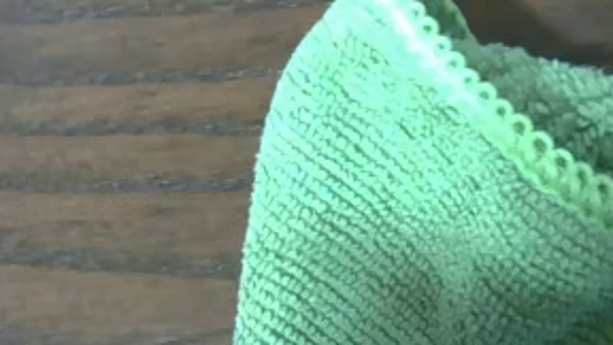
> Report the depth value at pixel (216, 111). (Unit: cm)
12.3 centimetres
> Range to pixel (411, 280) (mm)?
95 millimetres
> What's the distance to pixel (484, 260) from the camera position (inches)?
3.6 inches
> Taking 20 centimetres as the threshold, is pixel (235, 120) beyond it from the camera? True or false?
false
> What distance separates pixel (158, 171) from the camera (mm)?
124 millimetres
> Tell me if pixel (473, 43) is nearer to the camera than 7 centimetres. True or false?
false
